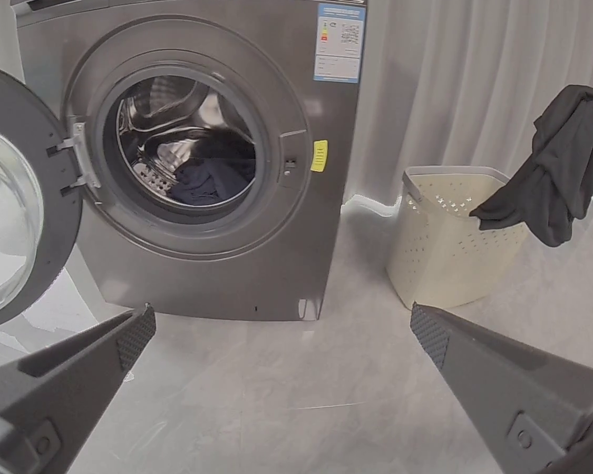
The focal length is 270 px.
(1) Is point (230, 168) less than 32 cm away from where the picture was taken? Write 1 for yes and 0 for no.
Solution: 0
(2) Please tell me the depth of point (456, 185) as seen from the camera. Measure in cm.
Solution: 79.2 cm
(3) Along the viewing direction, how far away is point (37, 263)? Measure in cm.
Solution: 37.9 cm
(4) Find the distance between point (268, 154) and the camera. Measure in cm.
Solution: 42.6 cm
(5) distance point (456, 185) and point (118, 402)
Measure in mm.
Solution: 1074 mm
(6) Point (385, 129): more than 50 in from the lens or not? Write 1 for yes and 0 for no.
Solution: 0
